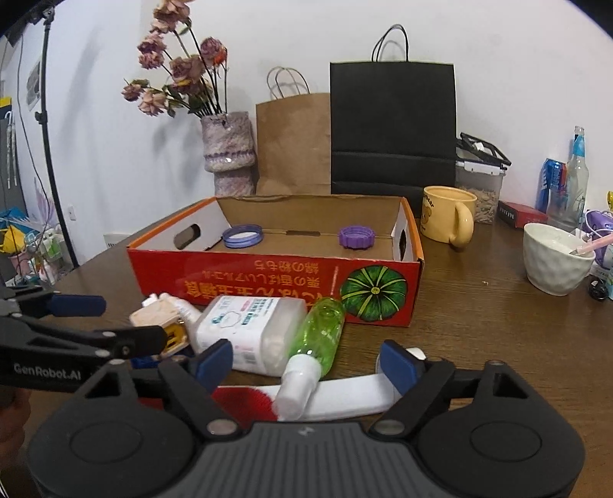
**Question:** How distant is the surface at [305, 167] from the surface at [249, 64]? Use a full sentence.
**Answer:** The distance of the surface at [249, 64] from the surface at [305, 167] is about 13.7 in.

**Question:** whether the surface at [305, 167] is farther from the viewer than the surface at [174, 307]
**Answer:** yep

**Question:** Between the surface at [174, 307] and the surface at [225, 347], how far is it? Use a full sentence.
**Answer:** The vector from the surface at [225, 347] to the surface at [174, 307] has a length of 4.7 in.

